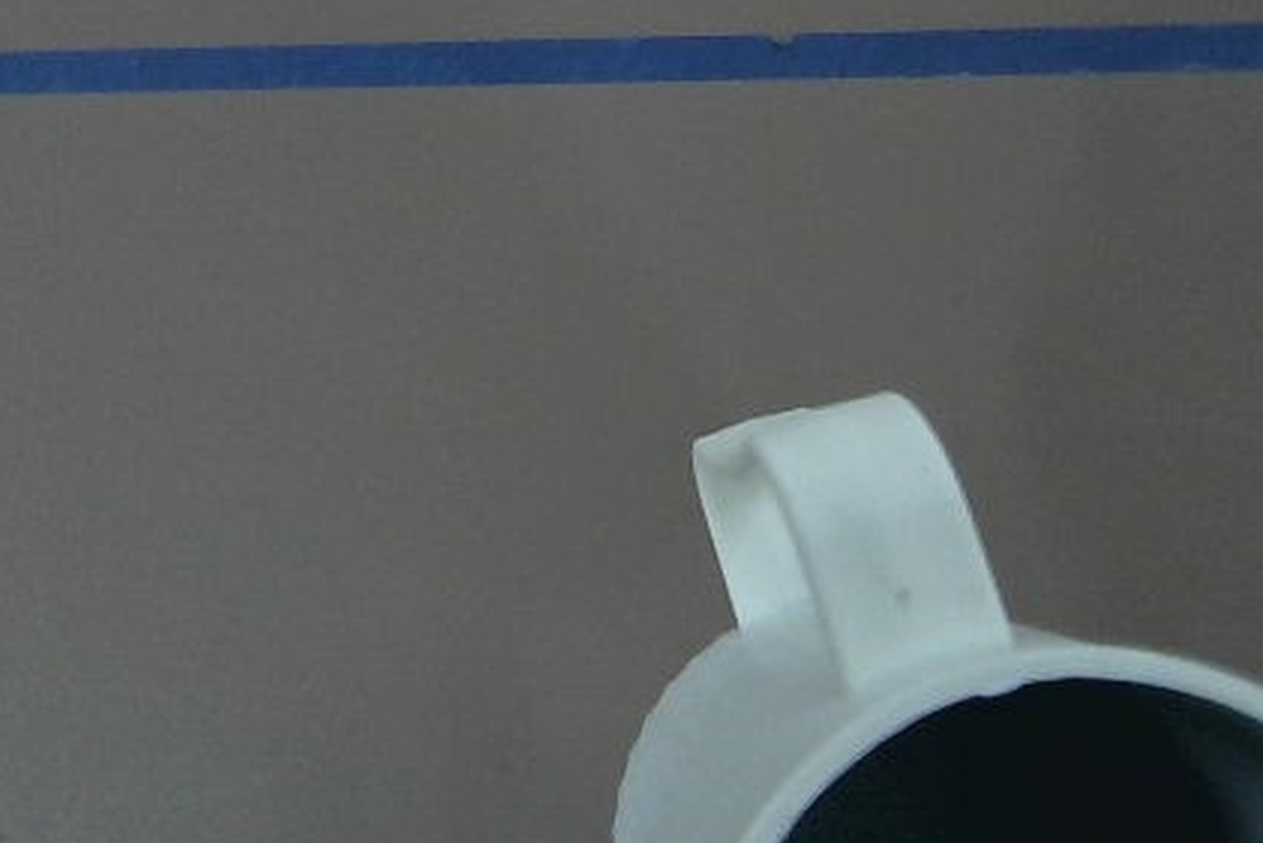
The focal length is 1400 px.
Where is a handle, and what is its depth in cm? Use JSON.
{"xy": [838, 511], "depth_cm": 16.5}
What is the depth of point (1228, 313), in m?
0.290
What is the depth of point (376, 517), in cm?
31.7
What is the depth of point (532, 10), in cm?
30.6
